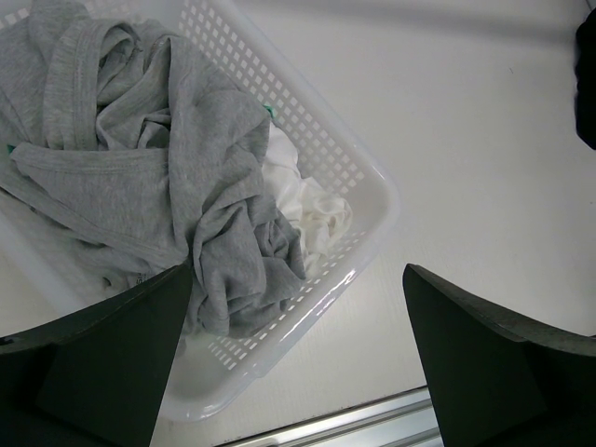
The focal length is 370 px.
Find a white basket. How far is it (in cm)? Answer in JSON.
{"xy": [218, 367], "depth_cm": 26.4}
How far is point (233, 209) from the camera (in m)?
0.247
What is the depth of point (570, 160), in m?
0.561
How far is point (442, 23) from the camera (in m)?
0.557
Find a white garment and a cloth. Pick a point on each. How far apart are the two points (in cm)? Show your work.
White garment: at (315, 211), depth ≈ 34.3 cm
Cloth: at (140, 142), depth ≈ 23.7 cm
Offset in the image plane ≈ 12.5 cm
Depth offset = 34.3 - 23.7 = 10.6 cm
Straight-line distance = √(offset in the image plane² + depth offset²) = √(12.5² + 10.6²) = 16.4 cm
